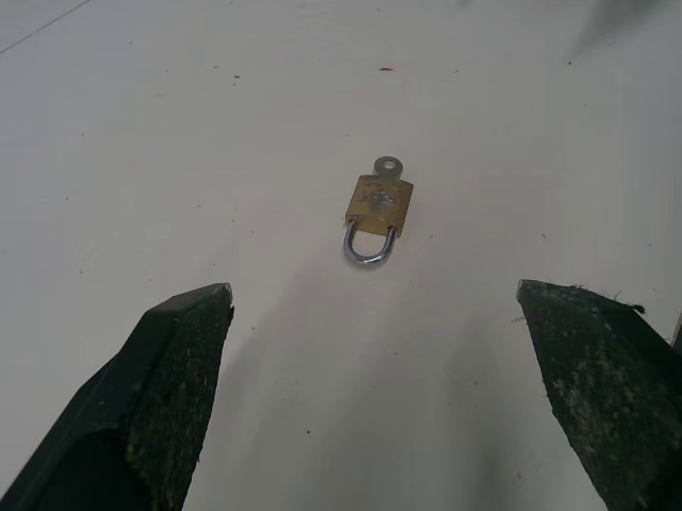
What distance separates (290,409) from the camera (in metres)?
0.127

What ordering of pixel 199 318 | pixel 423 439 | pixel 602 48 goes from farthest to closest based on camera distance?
pixel 602 48
pixel 423 439
pixel 199 318

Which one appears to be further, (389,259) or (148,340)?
(389,259)

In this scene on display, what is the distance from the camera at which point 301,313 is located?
14.3 centimetres

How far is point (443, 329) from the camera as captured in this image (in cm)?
13.6

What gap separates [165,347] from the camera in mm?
67

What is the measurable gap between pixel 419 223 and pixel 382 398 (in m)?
0.065

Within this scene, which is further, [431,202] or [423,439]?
[431,202]

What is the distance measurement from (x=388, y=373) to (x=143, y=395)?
8.5cm

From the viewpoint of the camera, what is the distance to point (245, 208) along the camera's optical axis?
0.167 metres

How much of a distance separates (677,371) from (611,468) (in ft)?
0.064

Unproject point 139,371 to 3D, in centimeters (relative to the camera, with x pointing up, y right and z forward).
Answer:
(-1.7, -3.0, 6.2)

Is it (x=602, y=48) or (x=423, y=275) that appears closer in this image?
(x=423, y=275)

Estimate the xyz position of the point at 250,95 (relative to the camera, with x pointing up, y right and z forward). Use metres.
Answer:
(0.078, -0.043, 0.198)

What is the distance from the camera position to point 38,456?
56 millimetres

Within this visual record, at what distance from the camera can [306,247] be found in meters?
0.156

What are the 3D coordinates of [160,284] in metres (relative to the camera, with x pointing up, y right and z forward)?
(-0.010, -0.066, 0.153)

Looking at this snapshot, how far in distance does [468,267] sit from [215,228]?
9.6 cm

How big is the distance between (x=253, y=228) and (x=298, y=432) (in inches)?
3.04

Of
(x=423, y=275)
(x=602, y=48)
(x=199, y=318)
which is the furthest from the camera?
(x=602, y=48)

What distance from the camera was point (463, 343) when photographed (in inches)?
5.20

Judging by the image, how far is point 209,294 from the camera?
0.091 m

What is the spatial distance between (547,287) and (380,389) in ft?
0.196
